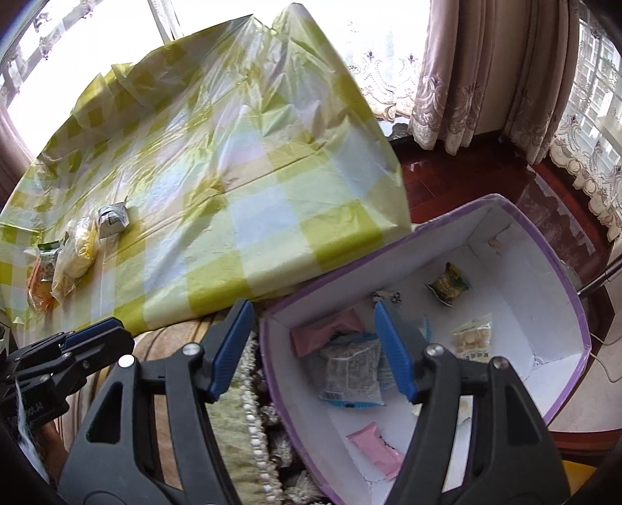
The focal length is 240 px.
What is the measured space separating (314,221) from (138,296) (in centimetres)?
19.2

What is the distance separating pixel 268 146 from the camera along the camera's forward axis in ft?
0.872

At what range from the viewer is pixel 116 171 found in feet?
1.103

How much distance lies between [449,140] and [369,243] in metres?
1.032

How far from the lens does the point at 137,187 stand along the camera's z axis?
0.285 metres

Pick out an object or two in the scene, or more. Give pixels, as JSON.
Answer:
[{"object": "pink wrapper", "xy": [375, 450]}, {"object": "purple-rimmed box", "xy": [559, 268]}, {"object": "clear blue-edged bag", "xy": [349, 373]}]

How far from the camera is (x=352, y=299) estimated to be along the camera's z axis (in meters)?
0.276

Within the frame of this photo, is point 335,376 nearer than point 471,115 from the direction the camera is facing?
Yes

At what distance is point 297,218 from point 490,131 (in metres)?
1.519

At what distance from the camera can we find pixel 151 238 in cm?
22.5

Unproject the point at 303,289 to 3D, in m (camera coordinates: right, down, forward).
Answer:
(-0.009, 0.040, 0.199)

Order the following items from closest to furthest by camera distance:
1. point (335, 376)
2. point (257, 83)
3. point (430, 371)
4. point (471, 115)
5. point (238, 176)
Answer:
1. point (430, 371)
2. point (335, 376)
3. point (238, 176)
4. point (257, 83)
5. point (471, 115)

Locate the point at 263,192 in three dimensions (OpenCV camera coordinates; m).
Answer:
(-0.050, -0.049, 0.229)

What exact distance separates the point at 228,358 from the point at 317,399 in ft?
0.652

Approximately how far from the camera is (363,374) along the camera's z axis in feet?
0.705

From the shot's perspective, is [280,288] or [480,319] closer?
[280,288]

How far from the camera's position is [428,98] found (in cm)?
77.0

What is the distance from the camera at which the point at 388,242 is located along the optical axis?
195mm
